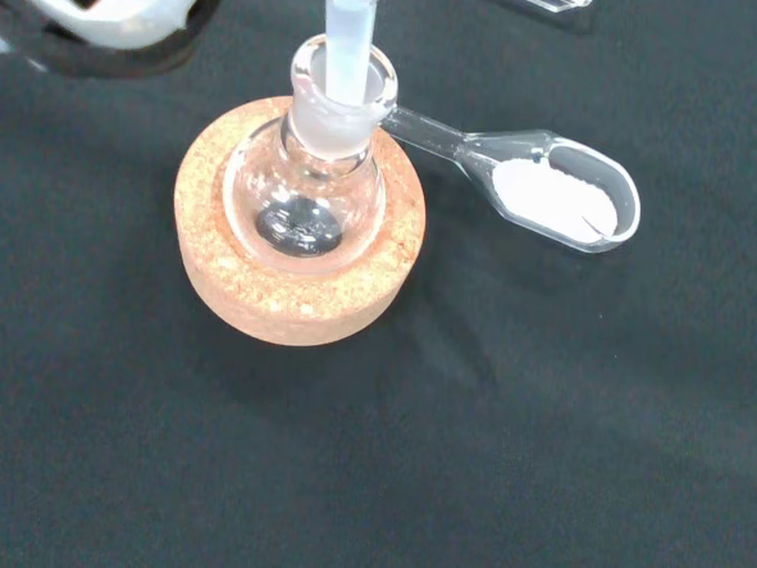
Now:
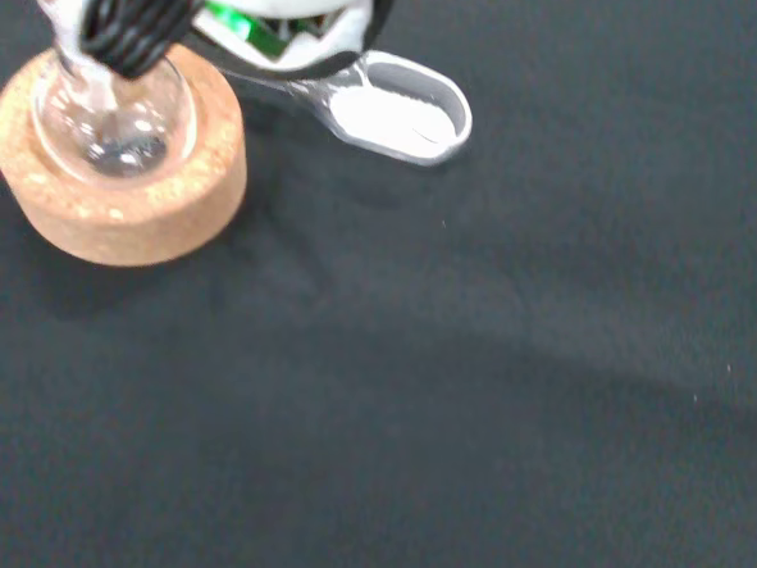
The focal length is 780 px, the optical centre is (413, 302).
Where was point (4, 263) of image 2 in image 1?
[170, 335]
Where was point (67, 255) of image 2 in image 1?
[233, 330]
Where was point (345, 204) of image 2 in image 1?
[503, 288]
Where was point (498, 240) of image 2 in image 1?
[652, 337]
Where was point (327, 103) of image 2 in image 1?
[489, 174]
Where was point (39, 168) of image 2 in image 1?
[225, 250]
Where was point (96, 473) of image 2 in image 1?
out of view
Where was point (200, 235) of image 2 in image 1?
[368, 319]
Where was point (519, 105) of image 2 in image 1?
[673, 187]
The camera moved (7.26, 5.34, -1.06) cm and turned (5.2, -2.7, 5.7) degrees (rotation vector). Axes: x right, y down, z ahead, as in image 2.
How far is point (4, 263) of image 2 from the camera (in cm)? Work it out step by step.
In image 1: (170, 335)
Lens distortion: small
With the camera's turn undone = (170, 335) rotated by (-5.2, 2.7, -5.7) degrees = (216, 428)
Disparity in x = 216 - 4 = 212 px
Pixels from centre = 216 - 413 = -197 px
Depth = (focal length * move right - pixels from centre * move ahead) / disparity = (780 * 7.26 - (-197) * (-1.06)) / 212 = (5662.8 - 208.82) / 212 = 5453.98 / 212 = 25.7 cm
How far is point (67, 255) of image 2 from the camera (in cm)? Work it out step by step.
In image 1: (233, 330)
Lens distortion: small
With the camera's turn undone = (233, 330) rotated by (-5.2, 2.7, -5.7) degrees = (277, 417)
Disparity in x = 277 - 67 = 210 px
Pixels from centre = 277 - 413 = -136 px
Depth = (focal length * move right - pixels from centre * move ahead) / disparity = (780 * 7.26 - (-136) * (-1.06)) / 210 = (5662.8 - 144.16) / 210 = 5518.64 / 210 = 26.3 cm
